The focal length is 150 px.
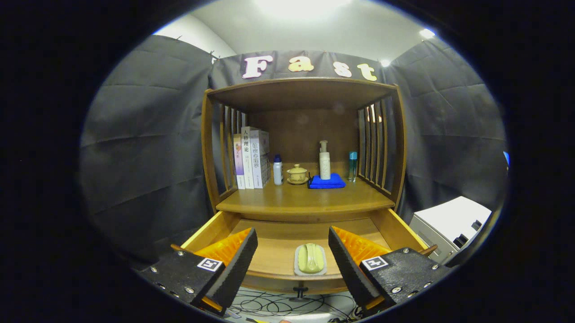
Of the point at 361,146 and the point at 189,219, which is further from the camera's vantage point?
the point at 189,219

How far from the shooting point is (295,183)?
0.580 metres

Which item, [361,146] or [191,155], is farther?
[191,155]

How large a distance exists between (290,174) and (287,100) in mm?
322

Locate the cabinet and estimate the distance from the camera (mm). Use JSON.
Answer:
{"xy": [300, 96], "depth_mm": 433}

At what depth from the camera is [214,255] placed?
0.080 meters

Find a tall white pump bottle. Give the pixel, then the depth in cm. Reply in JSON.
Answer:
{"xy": [324, 160], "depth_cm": 58.9}

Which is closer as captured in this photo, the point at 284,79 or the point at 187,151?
the point at 284,79

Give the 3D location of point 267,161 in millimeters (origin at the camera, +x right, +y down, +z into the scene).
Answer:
(-104, -32, 654)

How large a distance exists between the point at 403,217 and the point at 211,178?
1.500 m

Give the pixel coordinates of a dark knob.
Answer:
(299, 294)

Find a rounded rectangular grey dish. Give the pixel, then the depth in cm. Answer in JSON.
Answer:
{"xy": [296, 264], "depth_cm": 25.8}

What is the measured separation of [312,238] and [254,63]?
157.4 centimetres

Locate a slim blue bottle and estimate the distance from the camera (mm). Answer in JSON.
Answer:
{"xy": [353, 166], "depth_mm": 582}

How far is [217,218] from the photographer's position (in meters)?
0.354

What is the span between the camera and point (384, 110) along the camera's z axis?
375 mm

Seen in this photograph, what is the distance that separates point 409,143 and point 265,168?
1.129m

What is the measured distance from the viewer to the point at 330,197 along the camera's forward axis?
0.439m

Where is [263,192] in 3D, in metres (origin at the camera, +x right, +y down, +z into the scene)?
(-0.098, 0.102, 0.507)

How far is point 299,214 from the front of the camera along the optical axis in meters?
0.359

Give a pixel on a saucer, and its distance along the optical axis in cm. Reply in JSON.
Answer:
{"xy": [298, 183], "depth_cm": 58.0}

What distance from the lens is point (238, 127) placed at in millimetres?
539

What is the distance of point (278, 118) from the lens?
652mm
